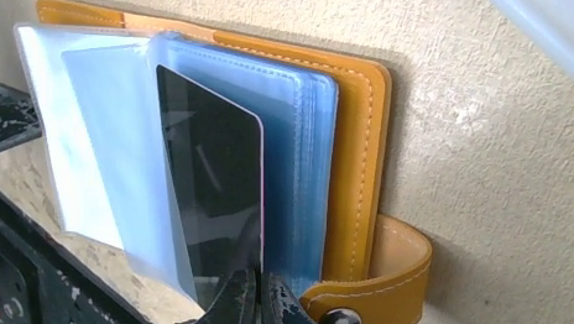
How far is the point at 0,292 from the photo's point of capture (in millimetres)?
343

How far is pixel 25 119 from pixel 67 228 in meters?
0.051

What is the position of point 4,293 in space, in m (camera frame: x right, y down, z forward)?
(-0.185, 0.086, 0.338)

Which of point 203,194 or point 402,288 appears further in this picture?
point 203,194

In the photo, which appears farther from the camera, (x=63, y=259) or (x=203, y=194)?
(x=63, y=259)

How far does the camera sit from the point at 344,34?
0.138 metres

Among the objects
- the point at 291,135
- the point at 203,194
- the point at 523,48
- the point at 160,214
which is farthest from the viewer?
the point at 160,214

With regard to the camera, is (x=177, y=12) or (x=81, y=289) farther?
(x=81, y=289)

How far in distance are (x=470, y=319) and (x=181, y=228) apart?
0.307 feet

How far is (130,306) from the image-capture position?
0.266 meters

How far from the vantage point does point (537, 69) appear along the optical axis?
0.368ft

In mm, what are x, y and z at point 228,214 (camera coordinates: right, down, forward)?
(-17, 16, 157)

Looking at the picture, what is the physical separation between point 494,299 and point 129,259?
13.9 centimetres

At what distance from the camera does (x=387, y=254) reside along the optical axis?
0.468ft

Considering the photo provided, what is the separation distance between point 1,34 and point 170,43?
140mm

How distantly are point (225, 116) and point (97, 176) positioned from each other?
84 millimetres

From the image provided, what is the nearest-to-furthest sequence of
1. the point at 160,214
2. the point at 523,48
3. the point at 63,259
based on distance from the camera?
the point at 523,48
the point at 160,214
the point at 63,259

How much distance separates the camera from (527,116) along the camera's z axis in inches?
4.56

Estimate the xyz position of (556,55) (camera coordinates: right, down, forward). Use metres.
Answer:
(0.040, -0.016, 0.081)

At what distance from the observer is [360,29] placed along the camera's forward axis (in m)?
0.134

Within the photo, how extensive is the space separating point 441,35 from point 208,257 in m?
0.096

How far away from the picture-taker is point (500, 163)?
122 millimetres

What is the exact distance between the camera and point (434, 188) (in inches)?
5.30
